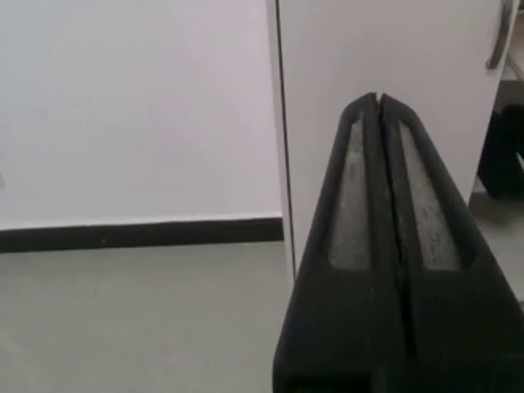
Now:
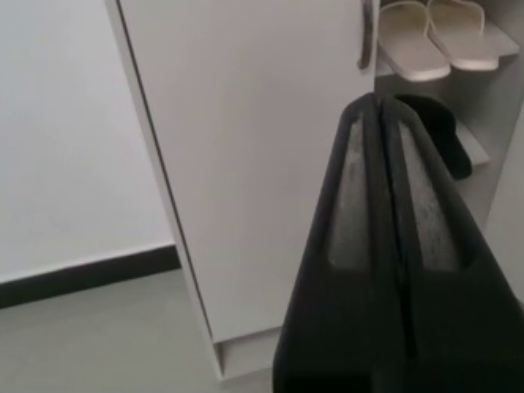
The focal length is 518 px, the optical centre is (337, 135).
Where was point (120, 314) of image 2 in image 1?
[213, 273]
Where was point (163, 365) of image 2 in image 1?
[246, 327]
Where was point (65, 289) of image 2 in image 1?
[168, 241]
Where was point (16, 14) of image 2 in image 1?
out of view
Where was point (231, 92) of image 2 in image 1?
[360, 76]
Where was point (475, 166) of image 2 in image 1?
out of view
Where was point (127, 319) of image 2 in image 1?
[218, 279]
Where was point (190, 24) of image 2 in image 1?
[335, 7]
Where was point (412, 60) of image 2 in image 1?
out of view
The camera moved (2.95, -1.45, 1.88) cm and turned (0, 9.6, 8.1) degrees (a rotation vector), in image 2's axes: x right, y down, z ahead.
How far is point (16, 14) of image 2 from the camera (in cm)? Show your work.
Same point in image 1: out of view, so can't triangulate
Estimated depth ≈ 64.5 cm
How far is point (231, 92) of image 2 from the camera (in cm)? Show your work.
Same point in image 1: (360, 76)
Lens distortion: small
Corrected for the turn = (360, 76) rotated by (0, -9.6, -8.1) degrees = (265, 79)
Parallax in x = 265 − 231 = 34 px
Pixels from centre = 265 − 337 = -72 px
Depth = (focal length × move right − pixels from centre × move ahead) ÷ parallax = (518 × 2.95 − (-72) × 1.88) ÷ 34 = (1528.1 − (-135.36)) ÷ 34 = 1663.46 ÷ 34 = 48.9 cm
